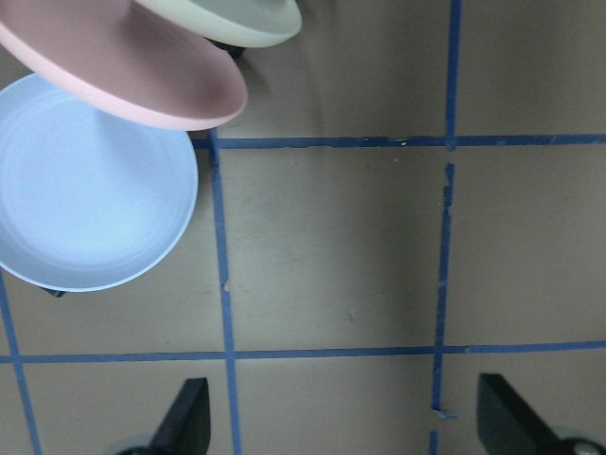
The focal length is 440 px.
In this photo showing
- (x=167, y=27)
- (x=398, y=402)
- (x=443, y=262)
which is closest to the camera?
(x=167, y=27)

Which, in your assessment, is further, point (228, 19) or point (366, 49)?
point (366, 49)

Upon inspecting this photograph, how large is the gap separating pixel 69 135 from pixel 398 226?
0.340 m

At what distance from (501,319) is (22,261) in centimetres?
50.6

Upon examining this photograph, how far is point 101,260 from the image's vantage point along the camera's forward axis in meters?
0.432

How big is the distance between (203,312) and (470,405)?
13.60 inches

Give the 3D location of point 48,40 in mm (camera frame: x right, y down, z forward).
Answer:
(-154, -109, 258)

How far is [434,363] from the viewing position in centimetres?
53.1

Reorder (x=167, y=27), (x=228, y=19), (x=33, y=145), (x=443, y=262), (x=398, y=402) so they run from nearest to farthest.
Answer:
1. (x=228, y=19)
2. (x=167, y=27)
3. (x=33, y=145)
4. (x=443, y=262)
5. (x=398, y=402)

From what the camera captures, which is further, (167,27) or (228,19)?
(167,27)

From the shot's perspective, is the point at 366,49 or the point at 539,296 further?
the point at 539,296

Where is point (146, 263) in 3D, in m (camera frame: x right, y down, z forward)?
(-0.151, 0.034, 0.406)

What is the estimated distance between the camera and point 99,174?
43.0 cm

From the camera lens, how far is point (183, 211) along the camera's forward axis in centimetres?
41.1

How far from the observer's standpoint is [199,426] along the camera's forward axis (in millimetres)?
126

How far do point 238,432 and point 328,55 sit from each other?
17.81 inches

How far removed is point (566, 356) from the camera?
0.535m

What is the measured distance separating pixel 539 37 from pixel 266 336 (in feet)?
1.382

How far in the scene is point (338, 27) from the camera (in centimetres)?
41.8

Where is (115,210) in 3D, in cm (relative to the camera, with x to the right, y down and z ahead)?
(-19.3, -1.5, 43.6)

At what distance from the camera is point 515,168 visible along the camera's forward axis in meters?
0.465

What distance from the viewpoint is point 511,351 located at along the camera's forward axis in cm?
52.9

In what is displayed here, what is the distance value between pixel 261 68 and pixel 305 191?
0.128 meters
